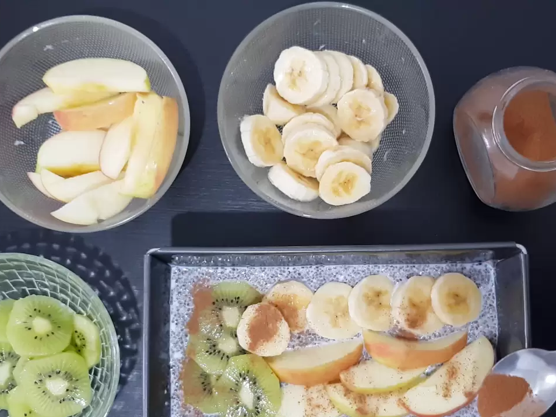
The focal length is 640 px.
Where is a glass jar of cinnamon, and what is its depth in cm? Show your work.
Position in the image: (523, 138)
Edges: (517, 67), (528, 209)
Apparent span = √((528 - 517)² + (209 - 67)²) = 142 px
True span ≈ 8.4 cm
Depth = focal length × true span / apparent span = 640 × 8.4 / 142 = 37.9 cm
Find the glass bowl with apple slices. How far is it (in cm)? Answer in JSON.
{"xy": [80, 123], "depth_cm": 42.0}
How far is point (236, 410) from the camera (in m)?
0.43
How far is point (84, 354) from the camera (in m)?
0.41
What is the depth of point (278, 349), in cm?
42.9
